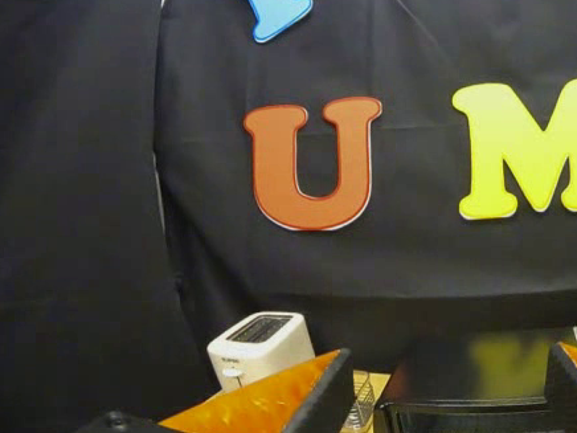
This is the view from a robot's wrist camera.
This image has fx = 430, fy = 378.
Question: camera to the black electric oven near [486, 408] distance pls
Report lengths in inches.
Answer: 13.0 inches

Question: How far away does the point at [289, 17] sit from the point where this was shot? Report lengths in inches.
Answer: 32.6 inches

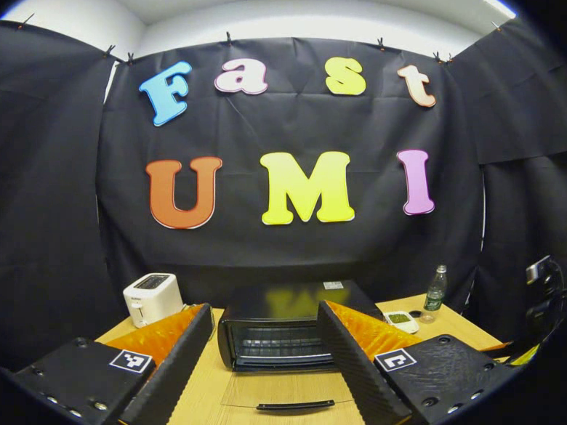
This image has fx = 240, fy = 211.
Question: camera to the point at [283, 88] distance pls
Report lengths in inches.
Answer: 30.2 inches

Question: How far away does the point at [323, 365] sit from the point where this was shot? Report lengths in inches.
Answer: 15.1 inches

